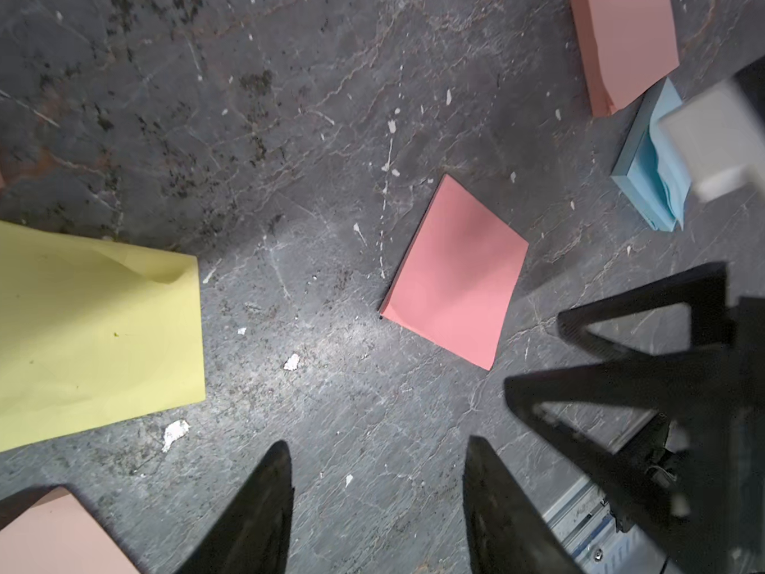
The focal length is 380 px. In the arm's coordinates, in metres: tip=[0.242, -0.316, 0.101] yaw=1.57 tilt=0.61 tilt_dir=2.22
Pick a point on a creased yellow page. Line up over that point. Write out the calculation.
Creased yellow page: pixel (56, 327)
Where the gripper would land: (288, 354)
Error right in the image ~ -0.078 m
Error up in the image ~ 0.024 m
Image right, in the arm's axes = (cos(yaw), sin(yaw)) = (cos(1.57), sin(1.57)) = (0.001, 1.000)
Image up, in the arm's axes = (-sin(yaw), cos(yaw)) = (-1.000, 0.001)
Move = error right * image right + error up * image up = -0.078 * (0.001, 1.000) + 0.024 * (-1.000, 0.001) = (-0.024, -0.078) m
Goal = tip + move = (0.242, -0.316) + (-0.024, -0.078) = (0.218, -0.394) m
Length of the move = sqrt((-0.024)**2 + (-0.078)**2) = 0.082 m
Lined up to begin with (within 0.02 m)? 0.082 >= 0.02, so no
